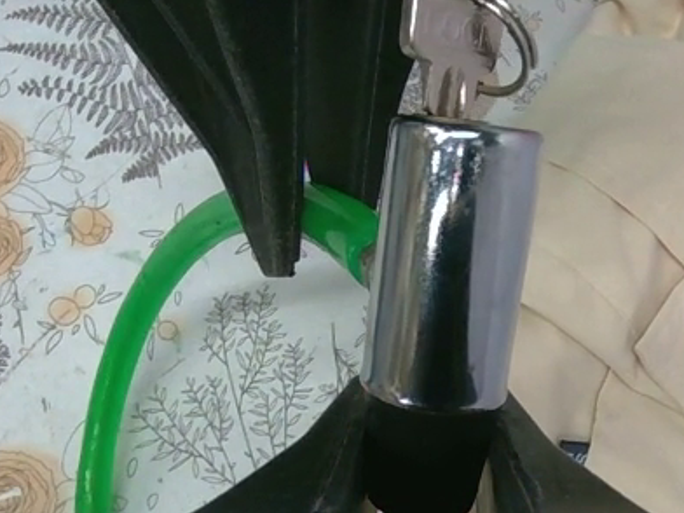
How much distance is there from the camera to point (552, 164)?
308 millimetres

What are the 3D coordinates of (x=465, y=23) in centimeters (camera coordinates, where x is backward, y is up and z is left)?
(-10.2, 3.1, -1.7)

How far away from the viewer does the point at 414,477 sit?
0.349 feet

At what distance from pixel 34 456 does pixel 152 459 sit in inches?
1.74

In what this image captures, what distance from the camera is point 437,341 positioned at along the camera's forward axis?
0.330ft

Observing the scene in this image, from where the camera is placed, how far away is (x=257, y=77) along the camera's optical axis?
0.13 metres

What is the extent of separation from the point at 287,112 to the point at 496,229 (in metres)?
0.05

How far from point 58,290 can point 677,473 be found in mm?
262

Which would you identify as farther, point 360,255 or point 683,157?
point 683,157

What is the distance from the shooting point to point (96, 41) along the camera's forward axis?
14.66 inches

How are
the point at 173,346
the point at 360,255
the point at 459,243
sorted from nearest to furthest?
the point at 459,243 < the point at 360,255 < the point at 173,346

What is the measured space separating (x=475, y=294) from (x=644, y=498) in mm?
217

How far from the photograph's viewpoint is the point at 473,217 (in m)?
0.10

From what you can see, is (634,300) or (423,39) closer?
(423,39)

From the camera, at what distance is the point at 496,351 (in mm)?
104

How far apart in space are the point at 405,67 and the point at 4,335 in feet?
0.78

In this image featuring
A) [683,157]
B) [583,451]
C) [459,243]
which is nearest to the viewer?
[459,243]

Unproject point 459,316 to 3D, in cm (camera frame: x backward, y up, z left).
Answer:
(-10.0, -0.8, -1.6)

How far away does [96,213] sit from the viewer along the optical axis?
1.119 feet

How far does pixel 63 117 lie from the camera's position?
1.168ft

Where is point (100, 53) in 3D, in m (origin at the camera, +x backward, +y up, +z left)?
(-0.370, 0.093, 0.110)

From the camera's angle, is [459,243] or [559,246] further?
[559,246]

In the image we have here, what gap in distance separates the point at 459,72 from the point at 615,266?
20.3 cm
